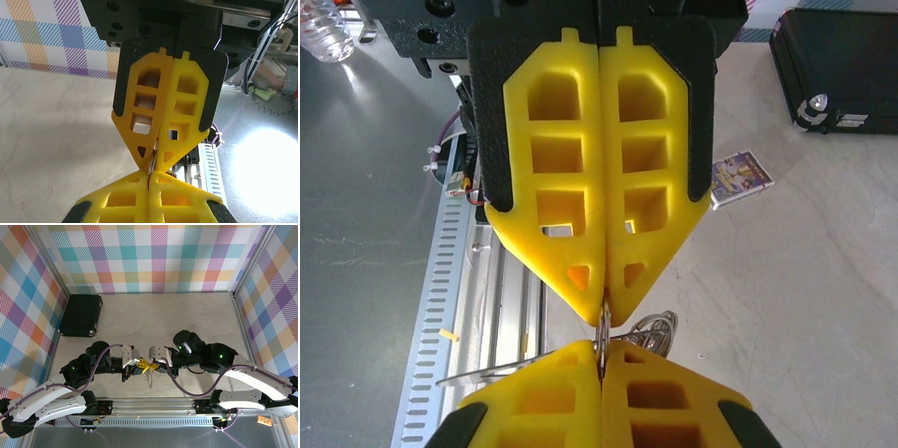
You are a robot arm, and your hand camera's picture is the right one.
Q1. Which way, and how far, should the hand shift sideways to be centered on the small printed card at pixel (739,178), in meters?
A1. right 0.183

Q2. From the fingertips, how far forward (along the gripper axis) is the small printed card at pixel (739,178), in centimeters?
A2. 38.2

